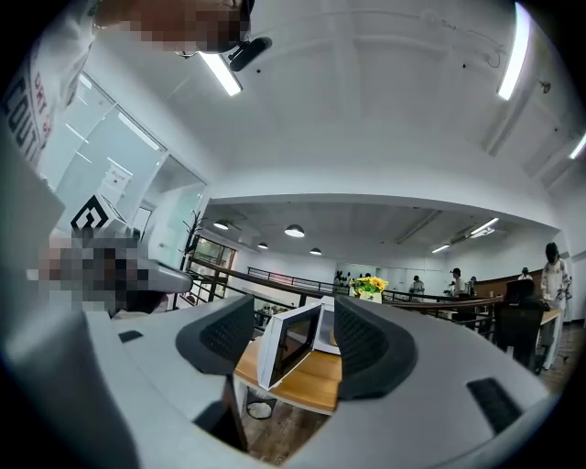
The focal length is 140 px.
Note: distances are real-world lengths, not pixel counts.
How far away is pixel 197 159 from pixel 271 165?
4.596 feet

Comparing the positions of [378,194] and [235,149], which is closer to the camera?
[378,194]

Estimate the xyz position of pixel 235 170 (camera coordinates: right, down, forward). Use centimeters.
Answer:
(-118.1, -124.6, 254.8)

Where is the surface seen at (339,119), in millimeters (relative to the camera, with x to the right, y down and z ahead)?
(792, -1981, 1970)

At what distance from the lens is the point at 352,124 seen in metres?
1.946

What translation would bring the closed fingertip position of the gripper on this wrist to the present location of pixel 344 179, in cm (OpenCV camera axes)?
(65.4, -73.4, 154.1)

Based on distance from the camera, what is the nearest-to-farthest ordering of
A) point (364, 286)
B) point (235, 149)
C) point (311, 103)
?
point (364, 286)
point (311, 103)
point (235, 149)

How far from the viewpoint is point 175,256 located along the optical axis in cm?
184.1

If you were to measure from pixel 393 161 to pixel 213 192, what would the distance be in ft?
10.074

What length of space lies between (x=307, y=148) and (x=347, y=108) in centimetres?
99.2

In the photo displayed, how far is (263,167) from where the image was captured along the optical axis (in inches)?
89.66

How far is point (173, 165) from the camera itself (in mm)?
1748

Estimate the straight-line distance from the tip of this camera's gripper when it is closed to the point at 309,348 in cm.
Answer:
64.4

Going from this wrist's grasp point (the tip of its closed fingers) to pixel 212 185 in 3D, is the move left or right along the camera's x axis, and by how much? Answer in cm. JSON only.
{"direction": "left", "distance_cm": 159.4}

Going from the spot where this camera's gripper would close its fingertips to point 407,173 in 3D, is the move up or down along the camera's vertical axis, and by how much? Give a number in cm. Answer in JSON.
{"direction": "up", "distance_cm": 80.2}

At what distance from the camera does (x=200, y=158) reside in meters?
2.101

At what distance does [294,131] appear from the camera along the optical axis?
2.314 m

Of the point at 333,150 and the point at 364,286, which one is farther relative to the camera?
the point at 333,150

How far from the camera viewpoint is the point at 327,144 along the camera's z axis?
78.06 inches

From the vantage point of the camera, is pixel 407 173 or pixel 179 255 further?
pixel 179 255

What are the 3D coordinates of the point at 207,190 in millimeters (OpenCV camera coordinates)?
(-1627, -776, 2295)

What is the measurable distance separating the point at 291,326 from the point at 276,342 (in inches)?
2.86

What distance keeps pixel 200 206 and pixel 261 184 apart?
46.33 inches

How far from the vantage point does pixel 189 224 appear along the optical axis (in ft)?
6.512

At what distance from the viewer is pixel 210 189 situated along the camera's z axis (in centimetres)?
235.7

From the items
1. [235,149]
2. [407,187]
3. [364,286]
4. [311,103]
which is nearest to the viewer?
[364,286]

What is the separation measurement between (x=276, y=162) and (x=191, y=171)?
1483mm
